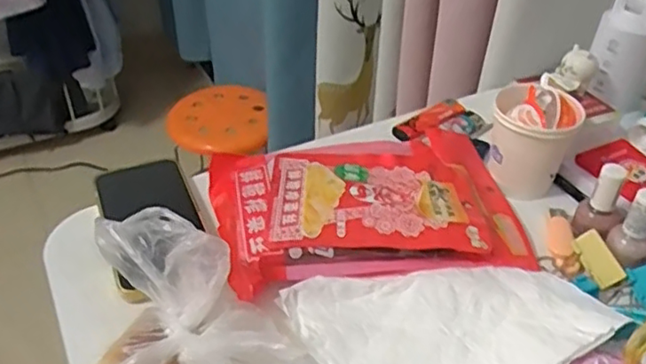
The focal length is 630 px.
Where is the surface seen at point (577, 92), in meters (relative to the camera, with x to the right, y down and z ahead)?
(0.224, -0.078, 0.553)

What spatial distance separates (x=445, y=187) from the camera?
50.2 centimetres

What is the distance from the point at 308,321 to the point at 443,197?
0.14 m

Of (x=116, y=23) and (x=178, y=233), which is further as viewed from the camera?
(x=116, y=23)

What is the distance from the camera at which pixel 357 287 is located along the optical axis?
0.44 m

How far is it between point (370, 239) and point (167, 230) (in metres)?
0.14

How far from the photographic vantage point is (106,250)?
0.42 metres

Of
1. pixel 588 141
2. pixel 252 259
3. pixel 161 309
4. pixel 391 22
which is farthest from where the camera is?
pixel 391 22

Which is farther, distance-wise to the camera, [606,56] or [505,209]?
[606,56]

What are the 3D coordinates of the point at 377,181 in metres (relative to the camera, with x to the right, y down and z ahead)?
(0.044, 0.000, 0.504)

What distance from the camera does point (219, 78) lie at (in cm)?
183.5

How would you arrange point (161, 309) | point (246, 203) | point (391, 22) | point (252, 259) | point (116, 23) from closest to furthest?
point (161, 309), point (252, 259), point (246, 203), point (391, 22), point (116, 23)

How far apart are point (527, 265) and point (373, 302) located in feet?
0.41

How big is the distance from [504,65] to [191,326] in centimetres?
42.1

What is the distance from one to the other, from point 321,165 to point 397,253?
0.11 metres

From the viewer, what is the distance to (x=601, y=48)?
57.2 cm

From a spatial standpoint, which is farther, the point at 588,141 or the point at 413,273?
the point at 588,141

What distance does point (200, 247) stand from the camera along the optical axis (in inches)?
15.34

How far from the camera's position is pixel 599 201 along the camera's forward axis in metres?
0.47

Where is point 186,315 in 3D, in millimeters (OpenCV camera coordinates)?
(-85, 83, 390)

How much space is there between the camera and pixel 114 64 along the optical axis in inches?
71.65

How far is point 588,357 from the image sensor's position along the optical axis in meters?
0.39
